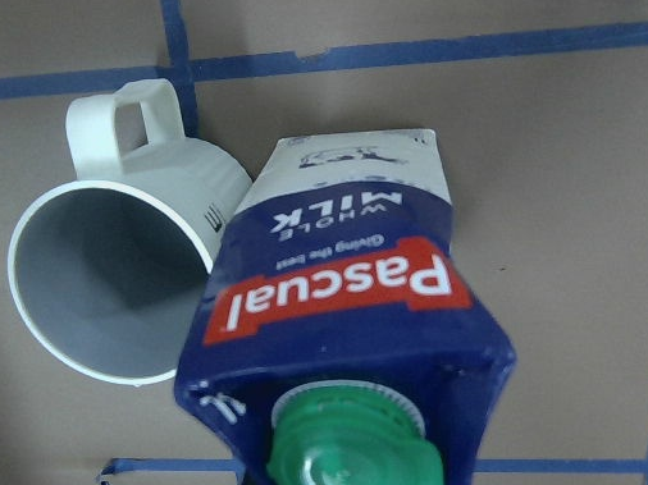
Before grasping the cup at pixel <113, 251>, should you move the gripper right? (yes/no)
No

Along the approach axis only, how far from the fingertips to the cup at pixel <113, 251> (cm)? Digits only.
13.2

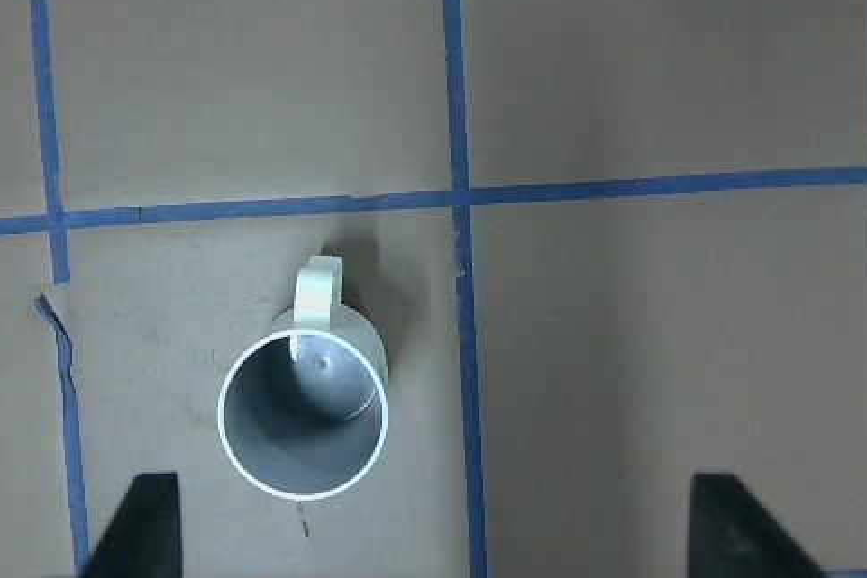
Before grasping the cup at pixel <305, 393>, should you move the gripper right? (yes/no)
No

Along the approach axis only, how far from the fingertips to the cup at pixel <305, 393> (cm)? Digits only.
32.6

